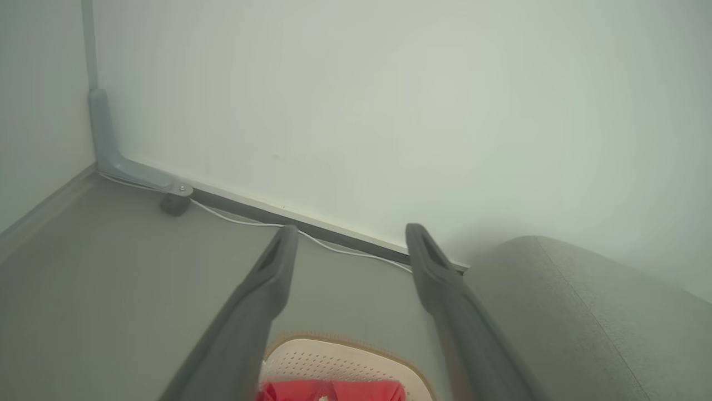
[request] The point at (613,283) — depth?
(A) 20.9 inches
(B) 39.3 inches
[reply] (A) 20.9 inches
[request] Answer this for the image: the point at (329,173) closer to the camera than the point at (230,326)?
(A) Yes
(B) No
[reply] (B) No
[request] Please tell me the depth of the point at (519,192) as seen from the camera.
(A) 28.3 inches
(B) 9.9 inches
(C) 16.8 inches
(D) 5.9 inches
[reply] (A) 28.3 inches
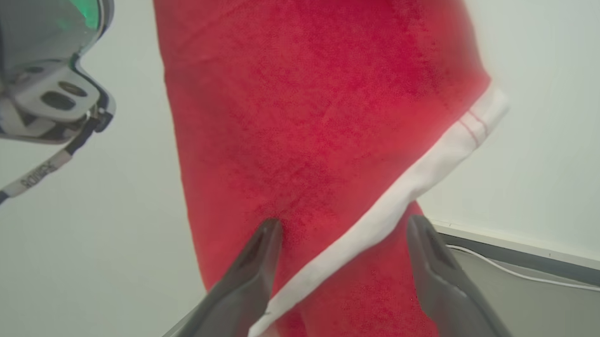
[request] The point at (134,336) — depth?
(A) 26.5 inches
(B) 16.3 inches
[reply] (A) 26.5 inches
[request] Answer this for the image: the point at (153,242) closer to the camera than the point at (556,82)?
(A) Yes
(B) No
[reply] (B) No
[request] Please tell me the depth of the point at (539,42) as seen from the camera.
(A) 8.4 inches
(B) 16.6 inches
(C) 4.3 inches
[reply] (B) 16.6 inches
